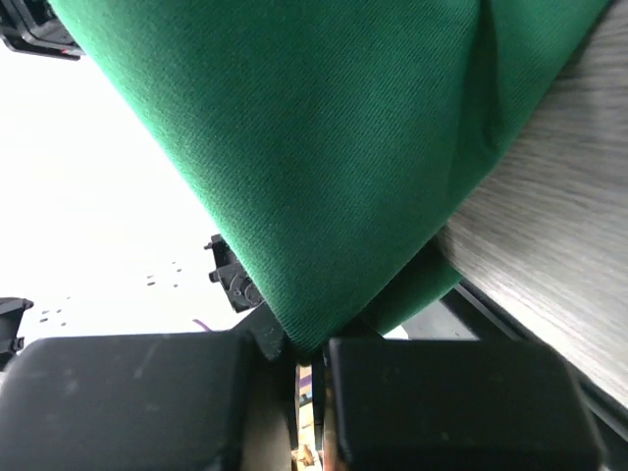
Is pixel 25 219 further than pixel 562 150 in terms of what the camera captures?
Yes

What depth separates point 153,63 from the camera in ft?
0.26

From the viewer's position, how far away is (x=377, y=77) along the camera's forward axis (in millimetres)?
85

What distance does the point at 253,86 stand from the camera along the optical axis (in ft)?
0.26

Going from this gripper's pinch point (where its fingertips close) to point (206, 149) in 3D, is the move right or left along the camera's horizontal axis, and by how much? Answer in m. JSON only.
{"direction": "left", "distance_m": 0.020}

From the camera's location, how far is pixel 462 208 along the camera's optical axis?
0.15m

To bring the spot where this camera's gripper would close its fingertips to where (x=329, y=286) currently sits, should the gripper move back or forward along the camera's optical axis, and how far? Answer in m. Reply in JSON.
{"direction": "back", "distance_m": 0.056}

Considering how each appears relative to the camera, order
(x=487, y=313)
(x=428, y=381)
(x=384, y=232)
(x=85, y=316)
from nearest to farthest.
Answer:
(x=428, y=381) < (x=384, y=232) < (x=487, y=313) < (x=85, y=316)

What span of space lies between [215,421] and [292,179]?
5.8 centimetres

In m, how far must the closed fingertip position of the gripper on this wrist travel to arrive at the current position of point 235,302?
0.26

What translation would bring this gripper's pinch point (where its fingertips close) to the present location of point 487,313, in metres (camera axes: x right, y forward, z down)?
(0.081, 0.024, 0.018)

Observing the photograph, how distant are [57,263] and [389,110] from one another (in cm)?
69.3

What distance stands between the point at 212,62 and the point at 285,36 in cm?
1.6

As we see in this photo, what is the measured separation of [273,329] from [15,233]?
0.68m

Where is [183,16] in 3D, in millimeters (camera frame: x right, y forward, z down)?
(-26, 75, -43)

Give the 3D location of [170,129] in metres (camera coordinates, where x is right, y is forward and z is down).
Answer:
(-0.031, 0.081, -0.022)

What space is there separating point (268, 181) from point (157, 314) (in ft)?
1.18

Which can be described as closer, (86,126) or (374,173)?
(374,173)

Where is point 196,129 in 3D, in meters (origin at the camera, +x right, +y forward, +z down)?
(-0.025, 0.081, -0.022)

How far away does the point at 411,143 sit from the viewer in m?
0.09

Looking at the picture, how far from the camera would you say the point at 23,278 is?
60.1 centimetres

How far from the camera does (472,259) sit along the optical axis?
161mm

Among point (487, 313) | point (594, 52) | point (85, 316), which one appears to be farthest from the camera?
point (85, 316)

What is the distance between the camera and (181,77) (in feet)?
0.26

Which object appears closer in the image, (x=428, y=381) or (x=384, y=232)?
(x=428, y=381)

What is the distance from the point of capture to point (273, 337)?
3.29 inches

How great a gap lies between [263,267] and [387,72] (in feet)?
0.17
